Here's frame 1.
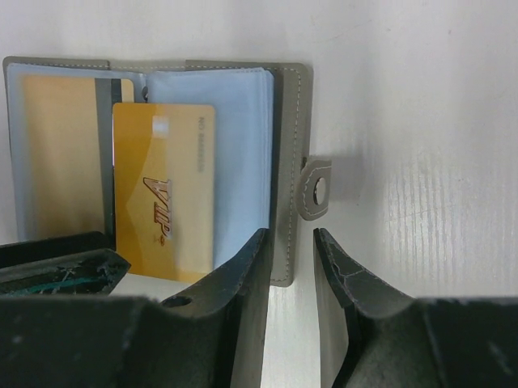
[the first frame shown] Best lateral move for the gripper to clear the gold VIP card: right.
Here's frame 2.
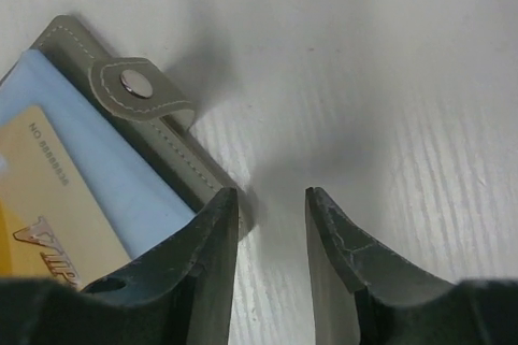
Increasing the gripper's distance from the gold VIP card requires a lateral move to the right.
